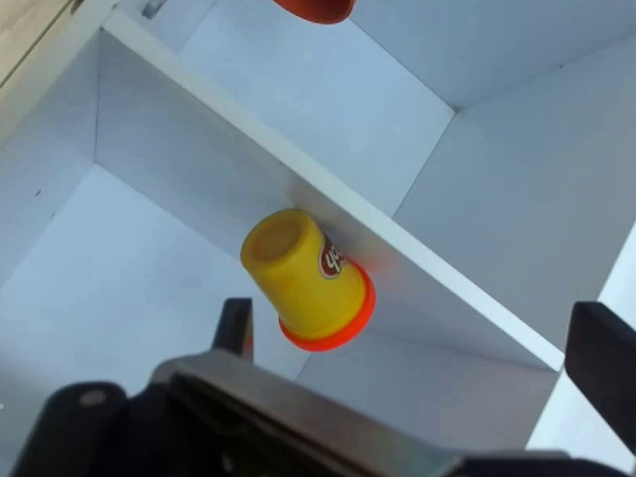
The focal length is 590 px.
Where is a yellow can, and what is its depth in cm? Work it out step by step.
Pixel: (318, 288)
Endpoints: (252, 230), (356, 334)
Apparent span = √((356 − 252)² + (334 − 230)²) = 147 px
Actual span ≈ 6.9 cm
Depth = focal length × actual span / apparent span = 590 × 6.9 / 147 = 27.7 cm
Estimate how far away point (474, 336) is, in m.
0.29
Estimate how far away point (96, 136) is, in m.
0.38
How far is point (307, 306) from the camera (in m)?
0.27
